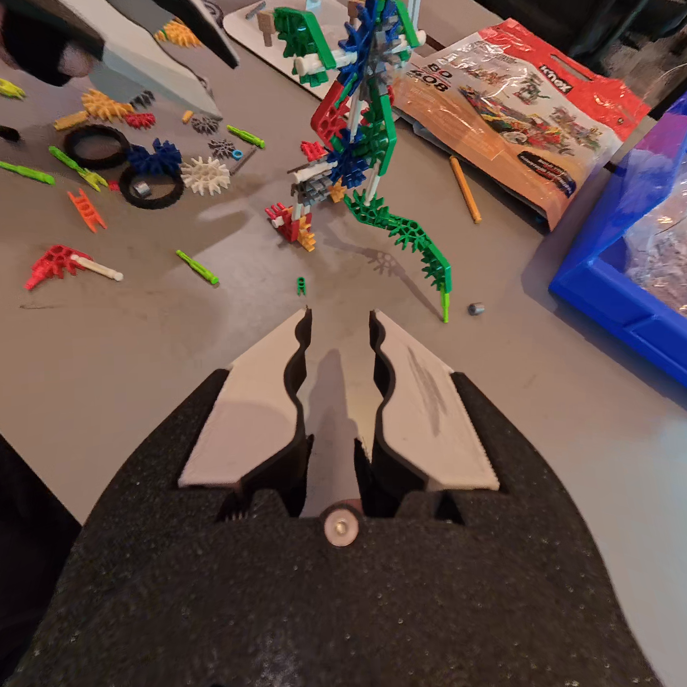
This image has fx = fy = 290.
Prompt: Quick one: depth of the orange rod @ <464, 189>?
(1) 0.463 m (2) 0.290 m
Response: 2

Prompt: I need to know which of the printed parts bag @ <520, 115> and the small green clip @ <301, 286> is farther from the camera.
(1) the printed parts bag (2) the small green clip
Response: 1

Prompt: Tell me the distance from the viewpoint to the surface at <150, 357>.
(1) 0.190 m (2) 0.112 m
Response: 1

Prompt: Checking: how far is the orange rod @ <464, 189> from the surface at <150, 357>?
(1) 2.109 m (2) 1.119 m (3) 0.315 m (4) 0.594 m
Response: 3

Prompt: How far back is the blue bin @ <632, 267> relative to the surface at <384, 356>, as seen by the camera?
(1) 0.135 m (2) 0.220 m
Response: 1

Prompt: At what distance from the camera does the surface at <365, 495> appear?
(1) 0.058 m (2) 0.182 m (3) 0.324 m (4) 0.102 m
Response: 2

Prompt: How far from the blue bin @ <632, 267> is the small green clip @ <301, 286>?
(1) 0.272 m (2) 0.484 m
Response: 1

